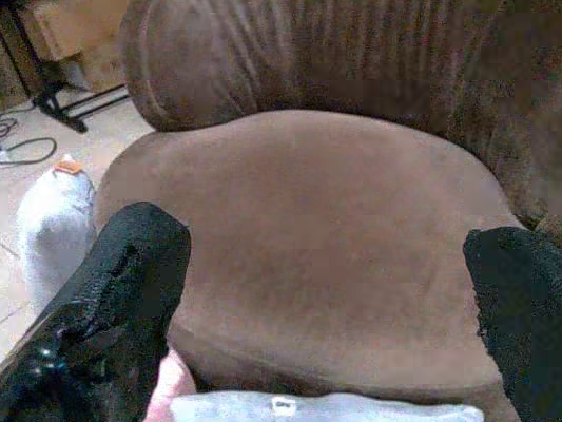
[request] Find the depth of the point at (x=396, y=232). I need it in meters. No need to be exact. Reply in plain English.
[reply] Along the camera's viewing axis, the point at (x=396, y=232) is 0.50 meters out.
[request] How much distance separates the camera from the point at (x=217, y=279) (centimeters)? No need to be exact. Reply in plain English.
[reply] From where the picture was taken, the point at (x=217, y=279) is about 48 centimeters away.
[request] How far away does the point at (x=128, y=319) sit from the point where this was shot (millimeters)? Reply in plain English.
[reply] The point at (x=128, y=319) is at a depth of 68 millimeters.
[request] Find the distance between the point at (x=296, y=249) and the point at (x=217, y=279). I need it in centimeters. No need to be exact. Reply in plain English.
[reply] The distance of the point at (x=296, y=249) from the point at (x=217, y=279) is about 10 centimeters.
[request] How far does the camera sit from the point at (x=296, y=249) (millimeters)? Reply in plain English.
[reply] The point at (x=296, y=249) lies at roughly 491 millimeters from the camera.
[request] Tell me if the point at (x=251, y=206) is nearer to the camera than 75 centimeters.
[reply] yes
